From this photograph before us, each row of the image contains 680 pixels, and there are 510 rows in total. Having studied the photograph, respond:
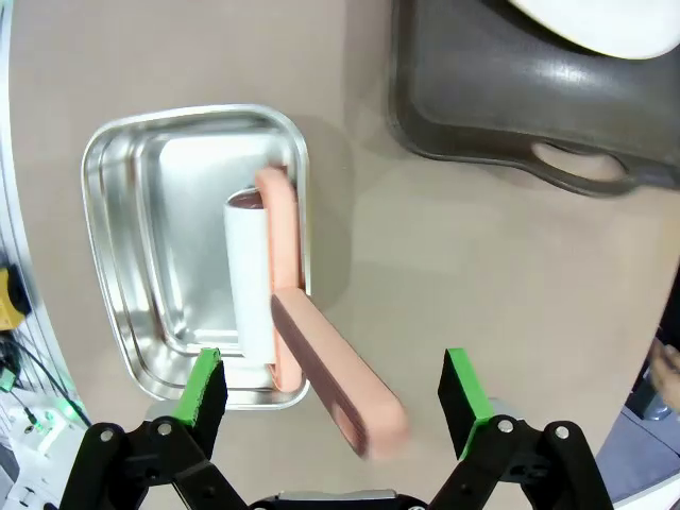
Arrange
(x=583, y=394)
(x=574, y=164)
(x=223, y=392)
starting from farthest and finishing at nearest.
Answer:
1. (x=583, y=394)
2. (x=574, y=164)
3. (x=223, y=392)

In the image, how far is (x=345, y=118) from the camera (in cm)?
22.6

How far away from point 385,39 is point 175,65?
13.2 cm

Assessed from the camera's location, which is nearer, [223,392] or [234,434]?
[223,392]

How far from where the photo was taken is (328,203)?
0.247 m

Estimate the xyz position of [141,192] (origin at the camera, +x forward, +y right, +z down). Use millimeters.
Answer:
(231, -132, -46)

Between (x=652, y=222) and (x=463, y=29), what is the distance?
0.231 meters

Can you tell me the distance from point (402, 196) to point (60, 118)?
253mm

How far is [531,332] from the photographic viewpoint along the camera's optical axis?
11.43 inches

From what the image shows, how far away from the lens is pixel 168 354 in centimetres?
26.2

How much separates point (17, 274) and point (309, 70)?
495 millimetres

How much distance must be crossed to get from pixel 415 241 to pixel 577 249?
13.5 centimetres

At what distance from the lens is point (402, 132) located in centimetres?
20.4

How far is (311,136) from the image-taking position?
0.230 m

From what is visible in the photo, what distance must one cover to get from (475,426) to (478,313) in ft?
0.642

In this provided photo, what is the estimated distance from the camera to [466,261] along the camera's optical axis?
26.5 centimetres

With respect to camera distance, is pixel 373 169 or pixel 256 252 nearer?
pixel 256 252

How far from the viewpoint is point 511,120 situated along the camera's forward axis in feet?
0.737

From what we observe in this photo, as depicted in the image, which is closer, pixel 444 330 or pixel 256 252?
pixel 256 252

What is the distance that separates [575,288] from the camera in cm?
27.7

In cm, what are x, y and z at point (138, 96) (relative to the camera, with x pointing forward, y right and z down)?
(21.3, -13.3, -10.9)

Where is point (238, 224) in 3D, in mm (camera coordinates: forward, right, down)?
(203, -55, -20)

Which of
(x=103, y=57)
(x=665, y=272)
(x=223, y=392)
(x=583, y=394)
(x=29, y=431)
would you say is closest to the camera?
(x=223, y=392)
